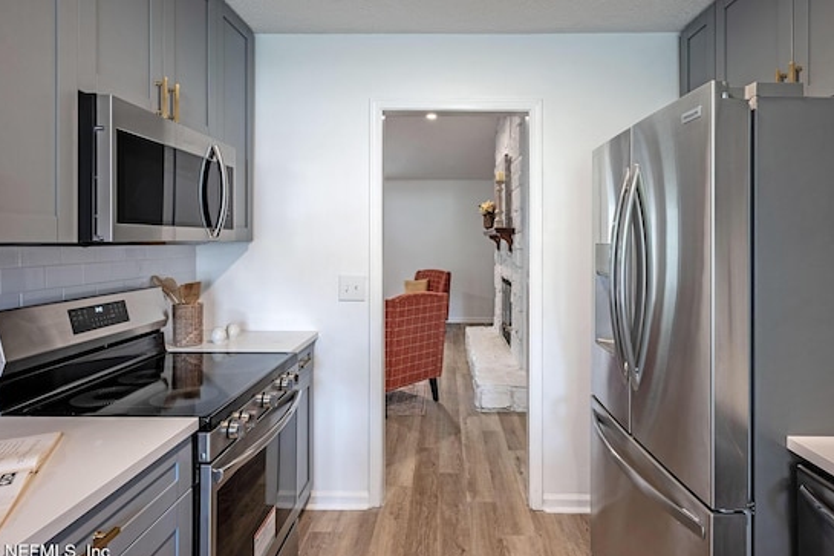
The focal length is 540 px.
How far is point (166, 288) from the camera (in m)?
2.32
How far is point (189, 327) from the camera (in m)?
2.34
